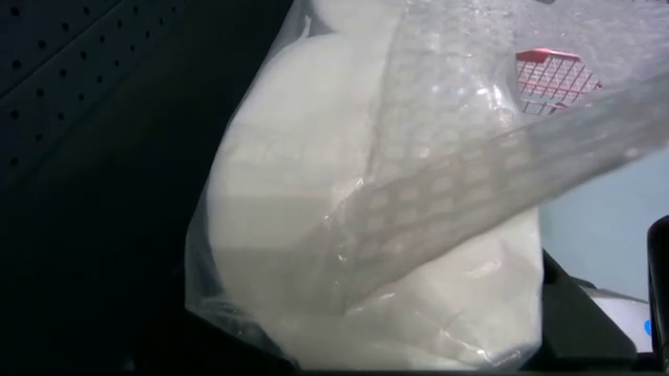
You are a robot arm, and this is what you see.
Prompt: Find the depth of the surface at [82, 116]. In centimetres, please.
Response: Its depth is about 29.7 cm.

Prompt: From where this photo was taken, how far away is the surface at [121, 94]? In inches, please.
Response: 12.5 in, roughly.

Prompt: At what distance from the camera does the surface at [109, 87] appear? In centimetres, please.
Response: Around 31.5 cm.

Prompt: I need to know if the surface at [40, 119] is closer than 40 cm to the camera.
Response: Yes

